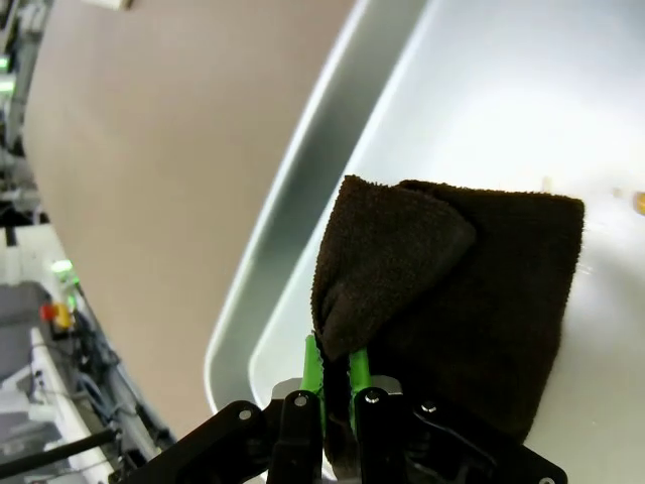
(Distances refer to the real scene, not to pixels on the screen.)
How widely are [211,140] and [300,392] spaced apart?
0.584ft

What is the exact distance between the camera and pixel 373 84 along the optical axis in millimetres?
149

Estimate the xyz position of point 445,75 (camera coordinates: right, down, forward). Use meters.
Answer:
(0.052, -0.073, 0.138)

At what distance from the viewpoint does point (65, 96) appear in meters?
0.400

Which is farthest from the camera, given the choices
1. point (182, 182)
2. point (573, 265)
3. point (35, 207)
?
point (35, 207)

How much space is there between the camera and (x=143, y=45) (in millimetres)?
269

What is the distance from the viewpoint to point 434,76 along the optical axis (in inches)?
5.56

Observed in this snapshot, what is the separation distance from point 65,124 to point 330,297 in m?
0.483

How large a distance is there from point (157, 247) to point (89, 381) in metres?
0.675

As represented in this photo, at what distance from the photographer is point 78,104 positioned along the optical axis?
1.203 feet

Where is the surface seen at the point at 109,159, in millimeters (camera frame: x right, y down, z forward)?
(-208, -87, 312)

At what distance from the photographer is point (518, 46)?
4.73 inches

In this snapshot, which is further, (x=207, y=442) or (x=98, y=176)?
(x=98, y=176)

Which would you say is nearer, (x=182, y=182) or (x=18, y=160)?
(x=182, y=182)

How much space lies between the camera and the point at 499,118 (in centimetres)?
13.0

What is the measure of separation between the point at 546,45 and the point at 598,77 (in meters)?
0.025

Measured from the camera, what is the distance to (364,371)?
0.111 meters

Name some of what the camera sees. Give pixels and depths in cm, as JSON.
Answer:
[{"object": "table", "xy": [151, 151], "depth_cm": 26.5}]
